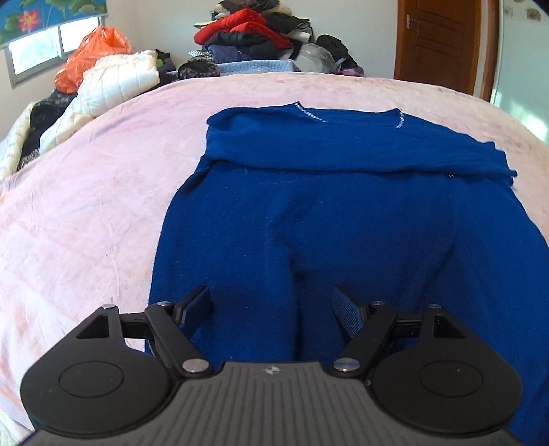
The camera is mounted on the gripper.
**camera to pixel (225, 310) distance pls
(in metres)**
0.146 m.

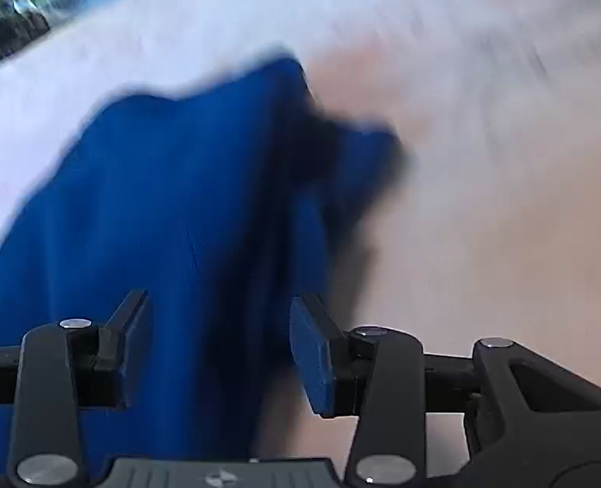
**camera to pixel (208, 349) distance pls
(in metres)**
0.191 m.

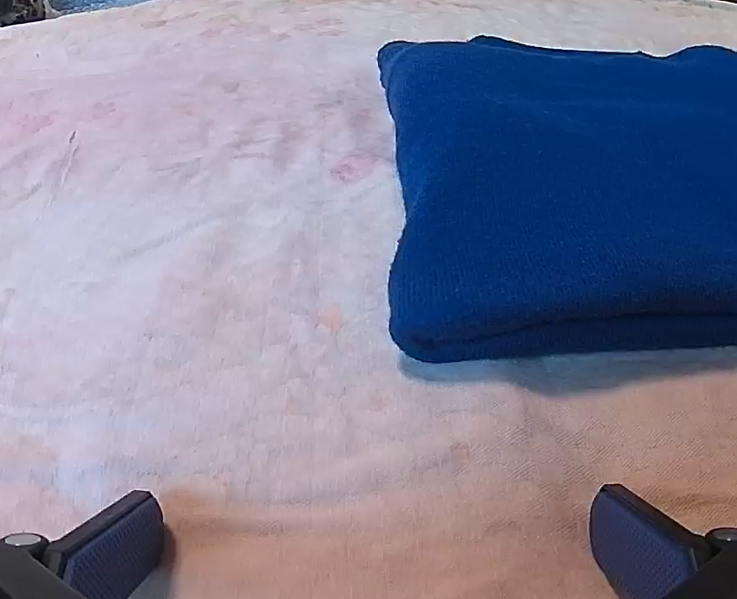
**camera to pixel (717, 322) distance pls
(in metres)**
0.183 m.

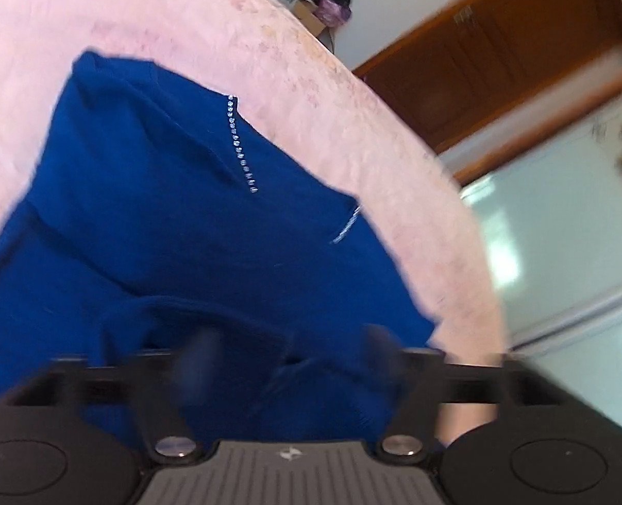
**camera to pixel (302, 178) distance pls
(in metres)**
0.395 m.

